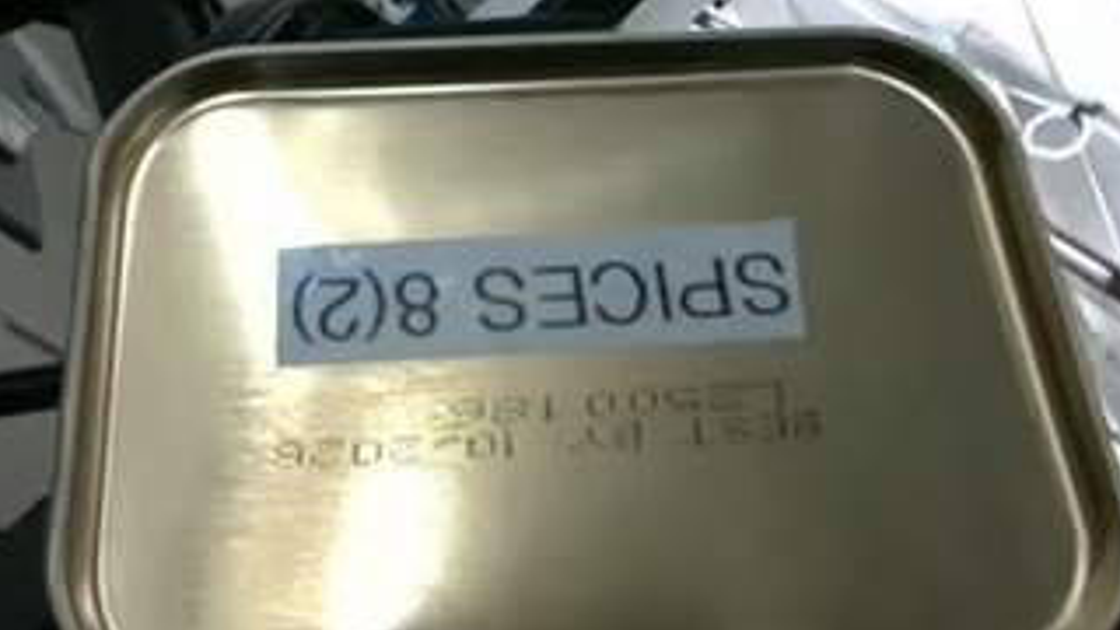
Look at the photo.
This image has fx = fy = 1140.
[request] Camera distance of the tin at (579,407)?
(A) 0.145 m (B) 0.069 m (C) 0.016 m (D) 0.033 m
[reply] B
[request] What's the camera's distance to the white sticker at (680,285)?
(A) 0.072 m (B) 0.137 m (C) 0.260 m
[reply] A
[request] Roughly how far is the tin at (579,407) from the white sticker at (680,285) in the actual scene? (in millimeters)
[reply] 11 mm
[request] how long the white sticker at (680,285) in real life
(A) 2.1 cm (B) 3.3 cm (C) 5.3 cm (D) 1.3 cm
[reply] B
